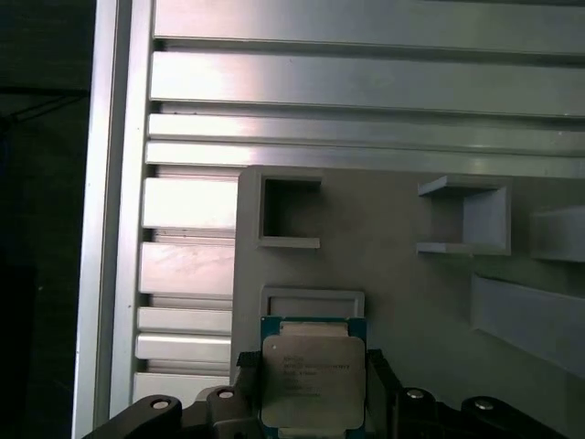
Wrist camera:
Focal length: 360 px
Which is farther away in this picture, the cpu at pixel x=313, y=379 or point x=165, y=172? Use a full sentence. Given the cpu at pixel x=313, y=379 and point x=165, y=172, the farther one from the lens is point x=165, y=172.
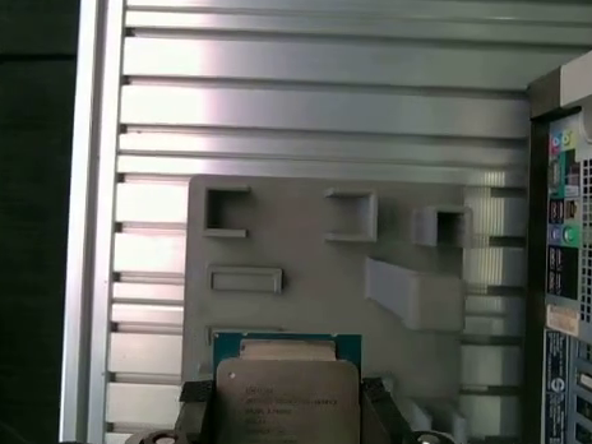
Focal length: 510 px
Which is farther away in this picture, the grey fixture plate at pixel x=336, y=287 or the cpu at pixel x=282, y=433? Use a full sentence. Given the grey fixture plate at pixel x=336, y=287 and the cpu at pixel x=282, y=433, the farther one from the lens is the grey fixture plate.
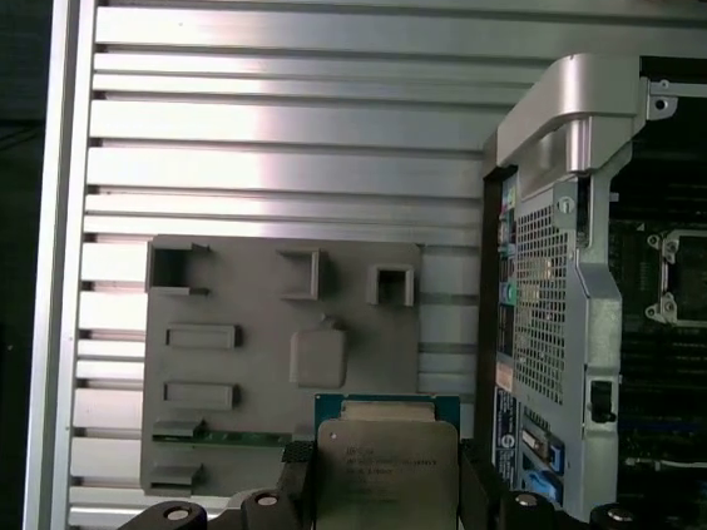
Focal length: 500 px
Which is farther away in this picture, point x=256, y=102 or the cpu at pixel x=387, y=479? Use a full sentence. Given point x=256, y=102 and the cpu at pixel x=387, y=479, the farther one from the lens is point x=256, y=102.
